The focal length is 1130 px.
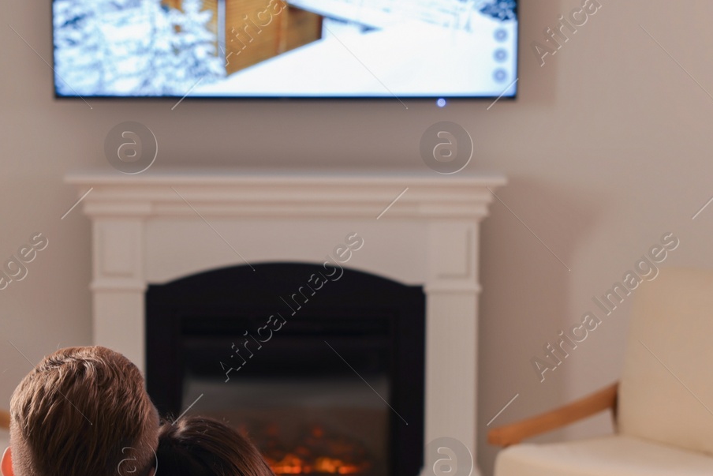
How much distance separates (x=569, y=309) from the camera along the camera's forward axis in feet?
12.6

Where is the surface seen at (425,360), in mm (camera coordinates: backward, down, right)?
(-3616, 390, 219)

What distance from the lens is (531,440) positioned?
156 inches

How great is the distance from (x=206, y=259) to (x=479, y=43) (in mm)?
1114

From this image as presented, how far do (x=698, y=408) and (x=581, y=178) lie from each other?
37.4 inches

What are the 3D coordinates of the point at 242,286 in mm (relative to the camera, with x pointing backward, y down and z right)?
(-3599, 153, -364)

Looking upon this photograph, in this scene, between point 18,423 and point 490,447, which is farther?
point 490,447

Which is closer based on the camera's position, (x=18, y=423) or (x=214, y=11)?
(x=18, y=423)

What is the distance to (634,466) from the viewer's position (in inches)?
115

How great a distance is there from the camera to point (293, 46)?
12.1 feet

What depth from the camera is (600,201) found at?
12.6 feet

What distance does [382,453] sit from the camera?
144 inches

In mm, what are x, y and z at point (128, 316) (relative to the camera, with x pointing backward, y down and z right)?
(-3562, 247, -726)

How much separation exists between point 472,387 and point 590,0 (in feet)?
4.30

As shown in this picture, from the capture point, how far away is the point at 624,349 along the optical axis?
3.87m

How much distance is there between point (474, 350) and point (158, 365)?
39.7 inches

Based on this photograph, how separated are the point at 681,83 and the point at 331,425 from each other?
5.22 ft

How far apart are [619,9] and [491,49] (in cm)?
44

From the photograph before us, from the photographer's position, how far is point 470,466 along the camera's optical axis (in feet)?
11.9

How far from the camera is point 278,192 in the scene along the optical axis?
11.6ft

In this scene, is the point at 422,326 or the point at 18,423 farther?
the point at 422,326
